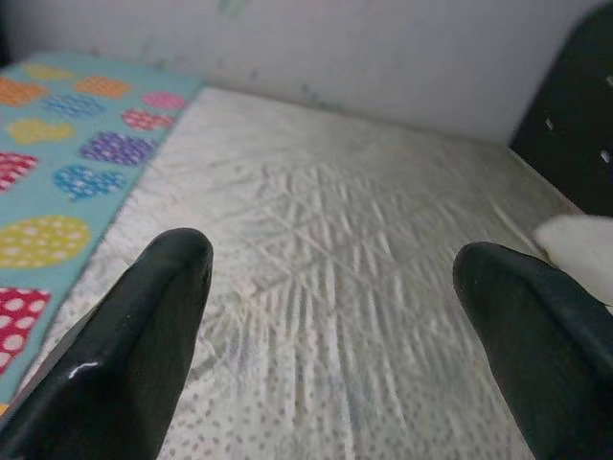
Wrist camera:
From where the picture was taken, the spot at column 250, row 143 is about forty inches away.
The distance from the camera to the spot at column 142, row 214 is twenty-seven inches.
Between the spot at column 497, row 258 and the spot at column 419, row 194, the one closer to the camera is the spot at column 497, row 258.
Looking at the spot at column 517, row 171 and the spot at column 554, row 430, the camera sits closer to the spot at column 554, row 430.
